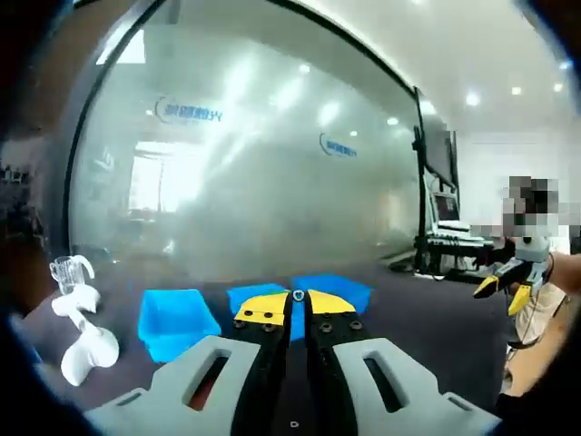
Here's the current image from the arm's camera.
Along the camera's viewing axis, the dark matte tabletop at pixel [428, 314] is 12.3 inches out.
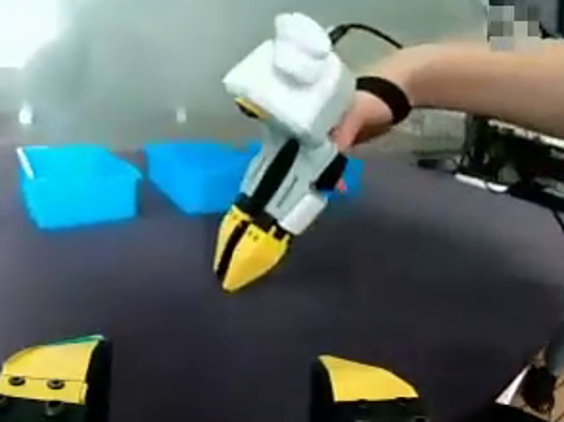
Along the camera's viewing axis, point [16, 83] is 22.6 inches out.
